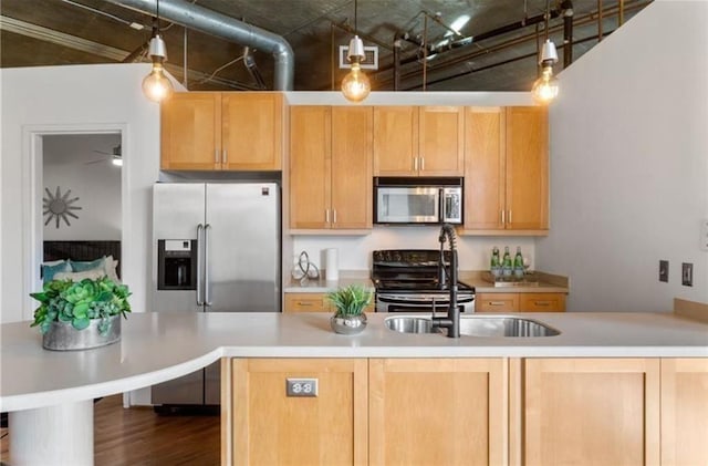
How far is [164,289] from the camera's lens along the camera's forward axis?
114 inches

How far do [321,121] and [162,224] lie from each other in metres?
1.56

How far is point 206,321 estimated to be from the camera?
5.83ft

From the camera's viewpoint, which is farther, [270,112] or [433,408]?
[270,112]

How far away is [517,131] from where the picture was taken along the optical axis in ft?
11.1

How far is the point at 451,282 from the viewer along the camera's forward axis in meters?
1.55

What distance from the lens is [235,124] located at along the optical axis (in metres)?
3.16

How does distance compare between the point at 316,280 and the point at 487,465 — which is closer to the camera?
the point at 487,465

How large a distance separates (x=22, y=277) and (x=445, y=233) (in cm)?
333

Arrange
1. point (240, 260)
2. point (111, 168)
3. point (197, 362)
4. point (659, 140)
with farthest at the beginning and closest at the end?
point (111, 168) > point (240, 260) > point (659, 140) > point (197, 362)

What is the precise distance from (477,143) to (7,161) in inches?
152

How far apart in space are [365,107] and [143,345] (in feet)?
8.75

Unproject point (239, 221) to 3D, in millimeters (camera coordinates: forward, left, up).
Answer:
(2928, 866, 84)

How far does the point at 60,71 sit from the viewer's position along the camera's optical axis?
3.02 m

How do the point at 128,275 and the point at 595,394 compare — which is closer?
the point at 595,394

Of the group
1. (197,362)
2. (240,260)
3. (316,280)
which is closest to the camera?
(197,362)

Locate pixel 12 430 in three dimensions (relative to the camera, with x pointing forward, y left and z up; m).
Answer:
(1.33, 1.17, -0.68)

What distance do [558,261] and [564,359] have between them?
2.09 metres

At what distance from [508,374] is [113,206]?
649 cm

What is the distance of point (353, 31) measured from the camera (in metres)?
3.66

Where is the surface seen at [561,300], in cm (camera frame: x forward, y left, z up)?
(308, -165, -54)

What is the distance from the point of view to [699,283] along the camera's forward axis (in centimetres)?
186

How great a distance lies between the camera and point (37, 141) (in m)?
3.09
